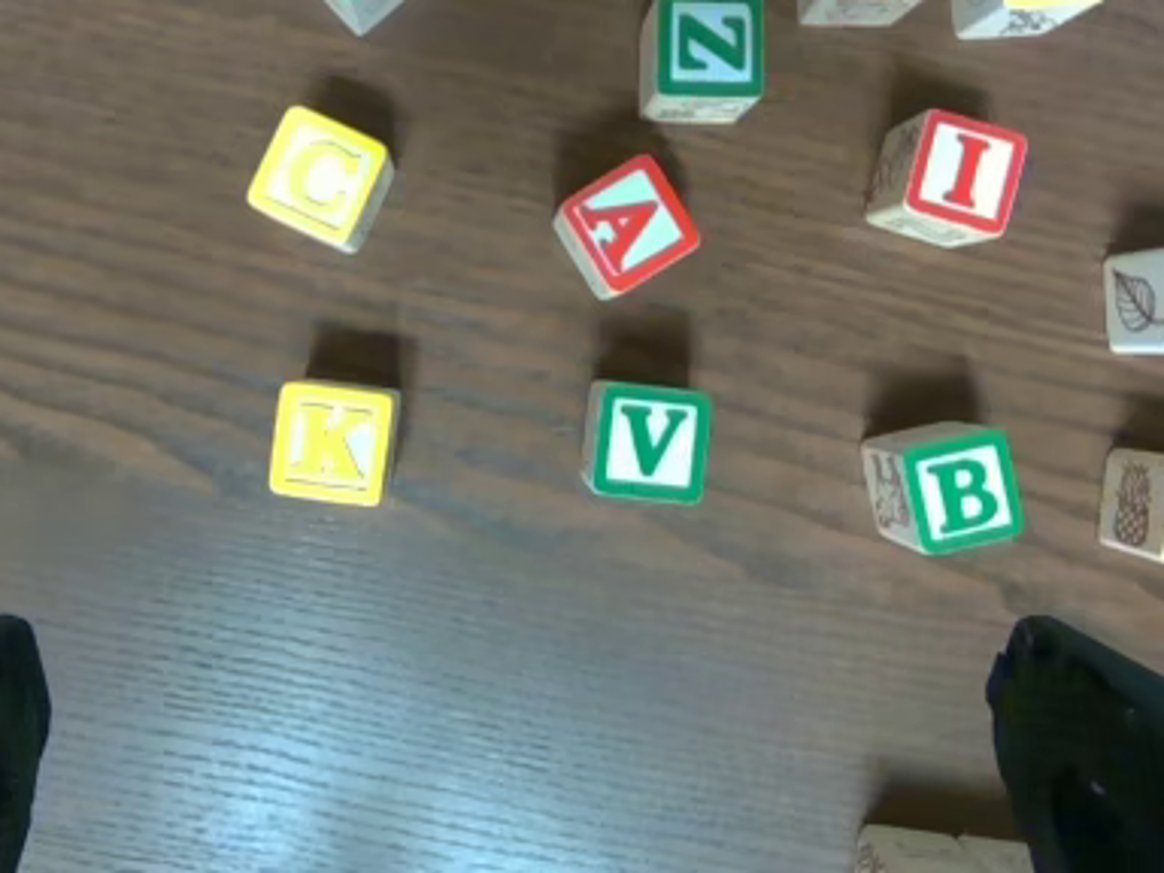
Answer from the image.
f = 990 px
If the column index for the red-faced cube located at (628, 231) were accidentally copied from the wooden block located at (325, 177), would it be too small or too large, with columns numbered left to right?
too small
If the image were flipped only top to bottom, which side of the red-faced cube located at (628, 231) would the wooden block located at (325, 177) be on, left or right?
left
